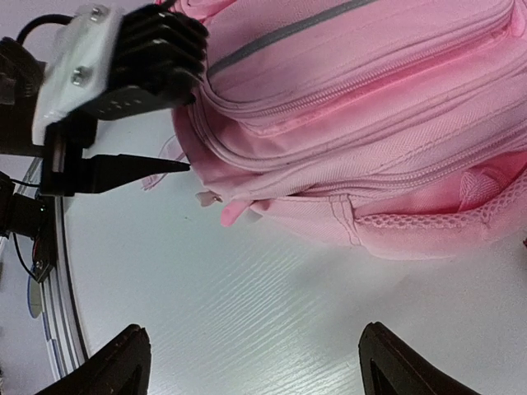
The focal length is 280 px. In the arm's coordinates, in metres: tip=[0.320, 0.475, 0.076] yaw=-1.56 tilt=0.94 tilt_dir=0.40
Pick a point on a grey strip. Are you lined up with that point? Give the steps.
Grey strip: pixel (291, 29)
Where the gripper would land, going straight down: (320, 324)
Error right in the picture: about 0.020 m, ignoring height (the point only appears left of the landing spot because of the viewpoint)
Error up in the picture: about 0.164 m
Picture right, in the arm's axes = (cos(yaw), sin(yaw)) = (cos(-1.56), sin(-1.56)) = (0.011, -1.000)
Picture up, in the arm's axes = (-sin(yaw), cos(yaw)) = (1.000, 0.011)
Move = error right * picture right + error up * picture up = 0.020 * (0.011, -1.000) + 0.164 * (1.000, 0.011) = (0.164, -0.018) m
Goal = tip + move = (0.320, 0.475) + (0.164, -0.018) = (0.484, 0.457) m
Distance to move = sqrt(0.164^2 + (-0.018)^2) = 0.165 m
Lined up (within 0.02 m)? 0.165 >= 0.02, so no
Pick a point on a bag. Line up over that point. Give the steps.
Bag: pixel (363, 123)
Where the gripper would land, going straight down: (320, 324)
Error right in the picture: about 0.044 m
Error up in the picture: about 0.097 m
Picture right, in the arm's axes = (cos(yaw), sin(yaw)) = (cos(-1.56), sin(-1.56)) = (0.011, -1.000)
Picture up, in the arm's axes = (-sin(yaw), cos(yaw)) = (1.000, 0.011)
Move = error right * picture right + error up * picture up = 0.044 * (0.011, -1.000) + 0.097 * (1.000, 0.011) = (0.097, -0.043) m
Goal = tip + move = (0.320, 0.475) + (0.097, -0.043) = (0.417, 0.432) m
Distance to move = sqrt(0.097^2 + (-0.043)^2) = 0.106 m
Already lined up (within 0.02 m)? 0.106 >= 0.02, so no
